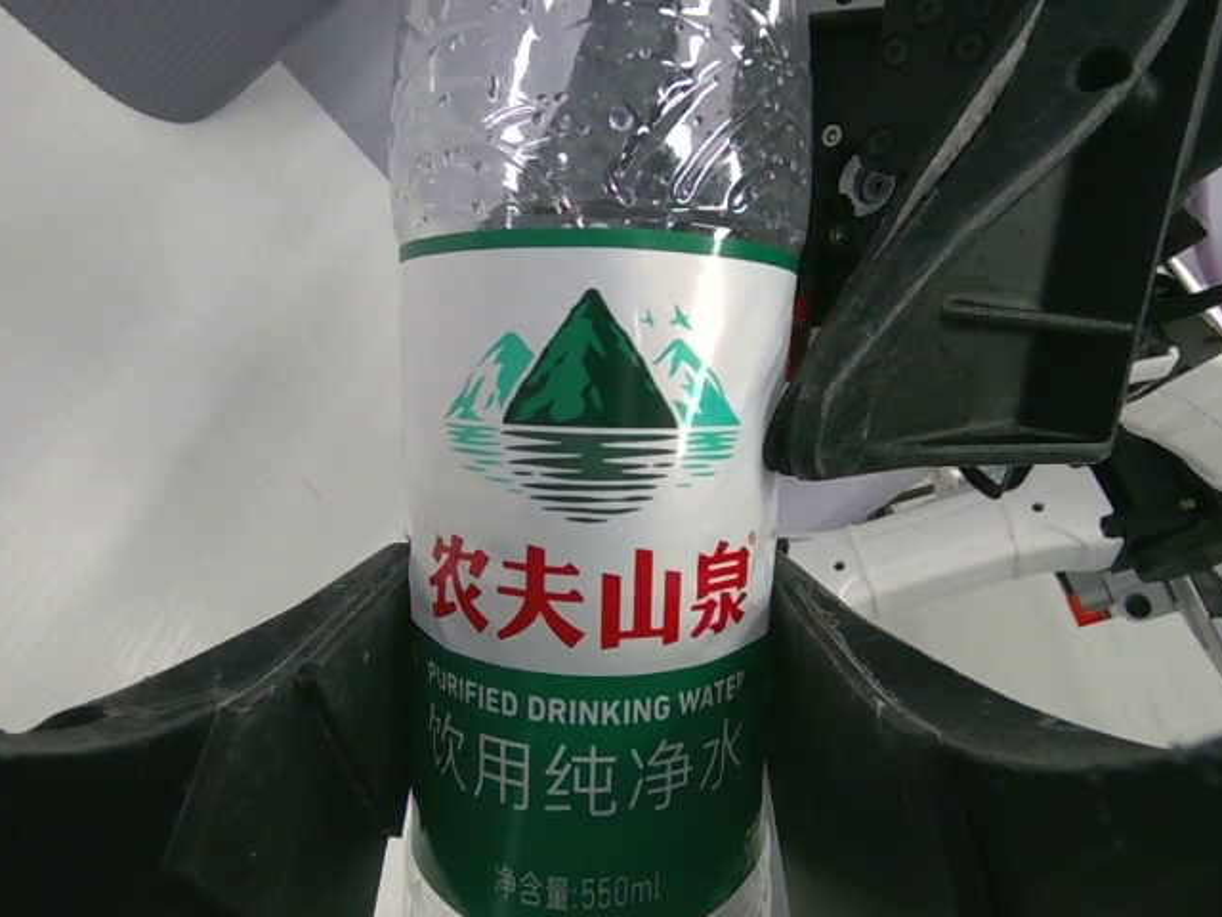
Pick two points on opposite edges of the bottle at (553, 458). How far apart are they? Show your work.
True span ≈ 4.8 cm
Endpoints: (407, 458), (760, 458)
Apparent span = 760 - 407 = 353 px
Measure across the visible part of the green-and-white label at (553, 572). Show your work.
True span ≈ 5.0 cm
Endpoints: (411, 574), (770, 570)
Apparent span = √((770 - 411)² + (574 - 570)²) = 359 px
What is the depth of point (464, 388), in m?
0.10
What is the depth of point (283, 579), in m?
0.40
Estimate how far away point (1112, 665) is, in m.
2.04
